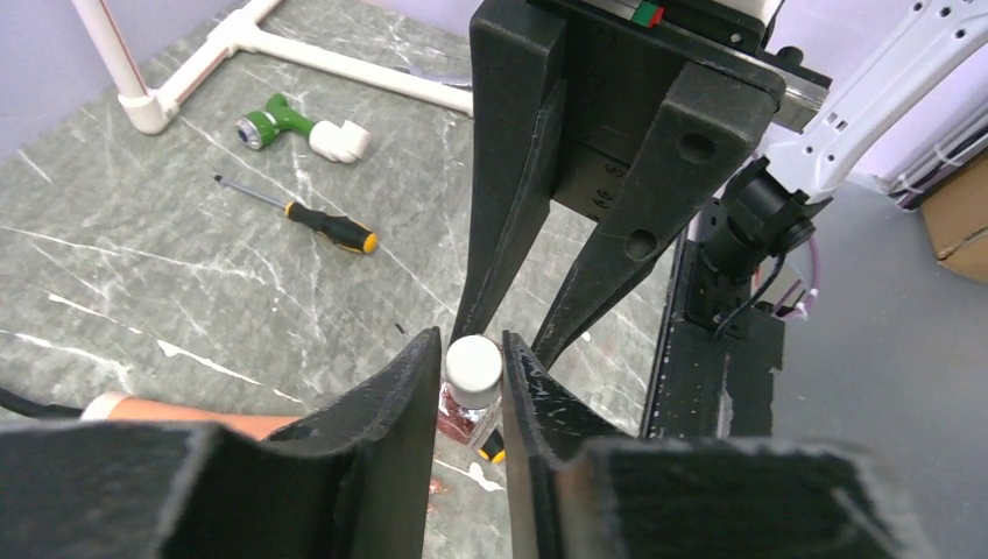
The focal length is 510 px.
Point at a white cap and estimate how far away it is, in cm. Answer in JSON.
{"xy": [474, 361], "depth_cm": 13.3}
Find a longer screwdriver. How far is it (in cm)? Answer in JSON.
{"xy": [338, 227], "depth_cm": 50.7}
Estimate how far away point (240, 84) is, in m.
0.637
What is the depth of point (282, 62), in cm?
67.4
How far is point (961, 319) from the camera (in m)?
0.606
